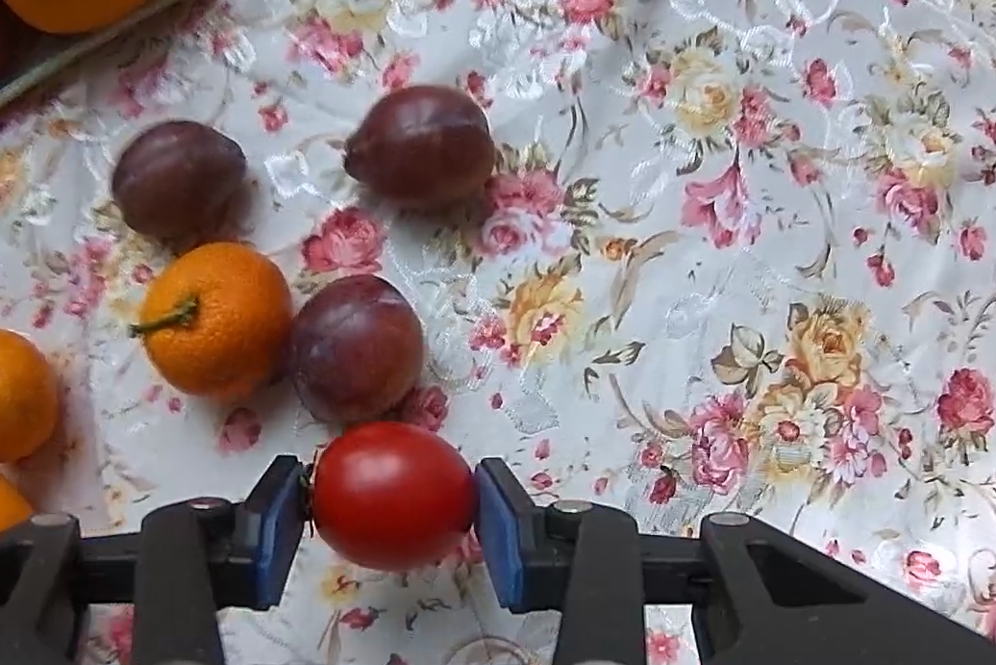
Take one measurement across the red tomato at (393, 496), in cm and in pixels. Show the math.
Actual span: about 2.8 cm
Endpoints: (387, 572), (400, 422)
Span in pixels = sqrt((400 - 387)^2 + (572 - 422)^2) = 151 px
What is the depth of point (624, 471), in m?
0.18
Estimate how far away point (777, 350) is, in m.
0.18
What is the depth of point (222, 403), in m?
0.20
